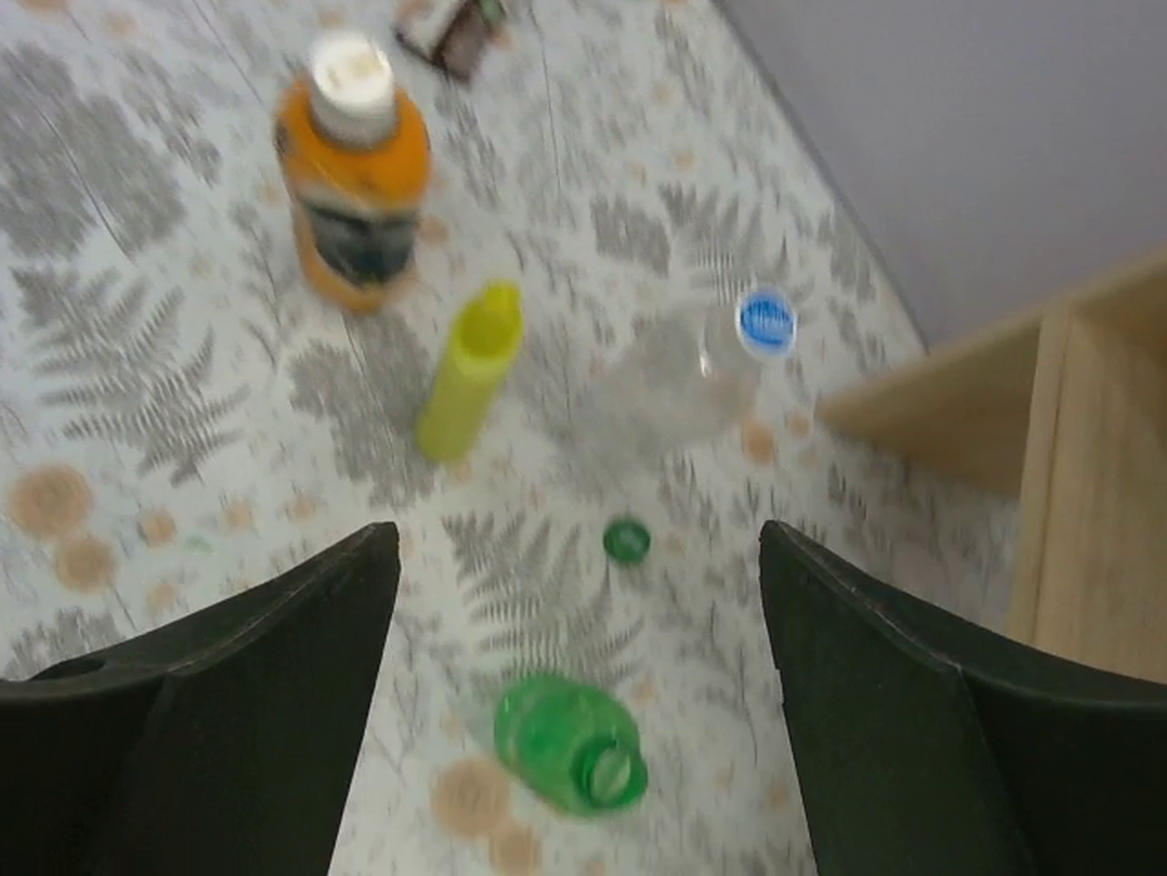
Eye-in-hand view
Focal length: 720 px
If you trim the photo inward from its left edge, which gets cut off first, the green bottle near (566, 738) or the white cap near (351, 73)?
the white cap

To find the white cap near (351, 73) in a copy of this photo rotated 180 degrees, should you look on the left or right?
right

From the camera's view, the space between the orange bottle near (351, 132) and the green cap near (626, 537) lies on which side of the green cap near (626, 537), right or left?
left

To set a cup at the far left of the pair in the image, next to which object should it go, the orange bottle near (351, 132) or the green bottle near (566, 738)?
the orange bottle

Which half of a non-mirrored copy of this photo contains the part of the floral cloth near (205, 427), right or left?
left

